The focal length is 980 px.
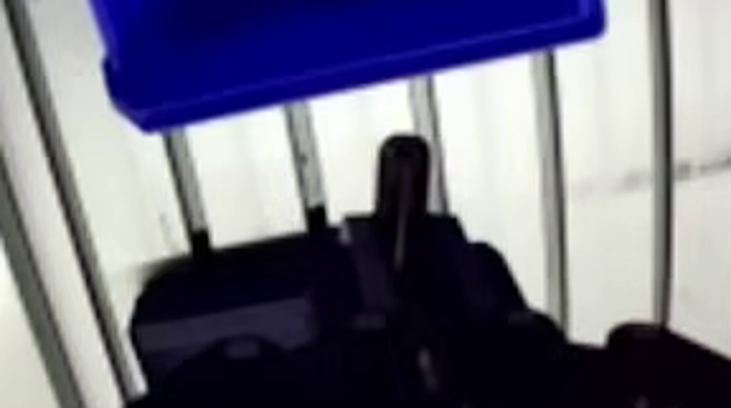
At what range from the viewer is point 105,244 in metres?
0.403

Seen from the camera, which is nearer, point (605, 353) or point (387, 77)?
point (605, 353)

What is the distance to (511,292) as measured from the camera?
159 mm

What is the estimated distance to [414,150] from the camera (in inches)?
7.33

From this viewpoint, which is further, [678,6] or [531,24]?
[678,6]

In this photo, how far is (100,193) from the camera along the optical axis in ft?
1.286

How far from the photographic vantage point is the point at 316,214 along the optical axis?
1.337 ft

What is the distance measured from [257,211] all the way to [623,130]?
0.155 metres

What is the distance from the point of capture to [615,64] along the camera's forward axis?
1.251ft

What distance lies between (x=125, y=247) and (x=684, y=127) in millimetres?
241

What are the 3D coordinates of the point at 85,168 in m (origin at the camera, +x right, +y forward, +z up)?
(-0.114, 0.386, 0.014)

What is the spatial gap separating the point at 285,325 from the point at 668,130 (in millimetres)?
180

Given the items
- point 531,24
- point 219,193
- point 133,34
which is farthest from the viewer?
point 219,193

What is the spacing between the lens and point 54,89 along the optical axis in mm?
370

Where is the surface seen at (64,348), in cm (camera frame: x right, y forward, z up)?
(-13.6, 42.9, -6.7)

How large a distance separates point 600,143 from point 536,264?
0.199 ft

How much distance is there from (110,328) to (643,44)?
0.260 meters

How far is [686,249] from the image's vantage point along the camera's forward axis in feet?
1.387

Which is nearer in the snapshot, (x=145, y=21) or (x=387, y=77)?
(x=387, y=77)

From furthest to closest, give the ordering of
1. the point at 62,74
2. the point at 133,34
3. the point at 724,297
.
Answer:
the point at 724,297 → the point at 62,74 → the point at 133,34

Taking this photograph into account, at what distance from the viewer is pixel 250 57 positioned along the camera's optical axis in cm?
32.1

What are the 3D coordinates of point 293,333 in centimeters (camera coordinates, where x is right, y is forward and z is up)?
(-2.9, 39.1, -5.2)

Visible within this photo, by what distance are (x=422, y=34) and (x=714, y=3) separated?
0.462 ft
